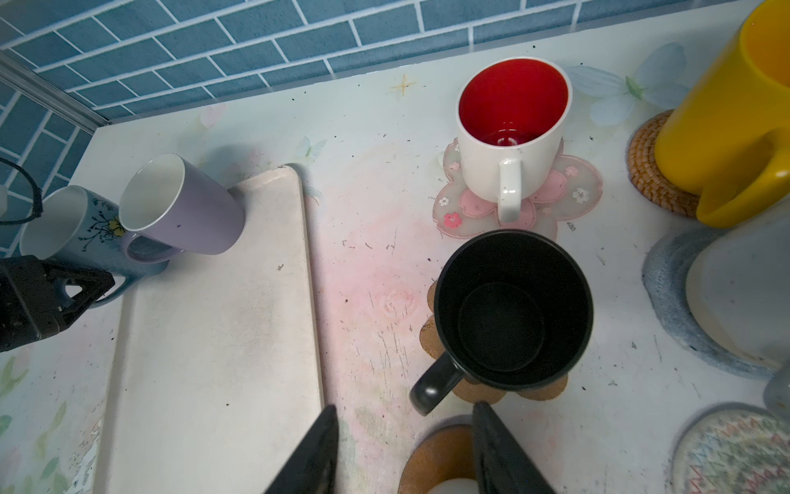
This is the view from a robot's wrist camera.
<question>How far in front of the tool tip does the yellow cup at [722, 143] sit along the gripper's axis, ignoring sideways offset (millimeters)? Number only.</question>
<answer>133</answer>
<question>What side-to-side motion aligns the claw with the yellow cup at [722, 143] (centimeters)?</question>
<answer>21.1 to the right</answer>
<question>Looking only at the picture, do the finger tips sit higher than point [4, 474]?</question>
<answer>yes</answer>
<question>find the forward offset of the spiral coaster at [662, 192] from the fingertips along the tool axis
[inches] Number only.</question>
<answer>7.0</answer>
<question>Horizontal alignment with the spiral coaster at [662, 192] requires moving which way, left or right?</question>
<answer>right</answer>
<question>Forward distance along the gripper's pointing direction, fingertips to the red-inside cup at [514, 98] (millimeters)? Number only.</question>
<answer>218</answer>
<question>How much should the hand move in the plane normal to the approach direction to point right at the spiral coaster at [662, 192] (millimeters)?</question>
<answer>227 to the right; 27 up</answer>
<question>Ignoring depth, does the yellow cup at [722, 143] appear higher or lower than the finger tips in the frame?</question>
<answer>higher</answer>
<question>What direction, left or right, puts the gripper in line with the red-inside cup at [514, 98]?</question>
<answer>right</answer>
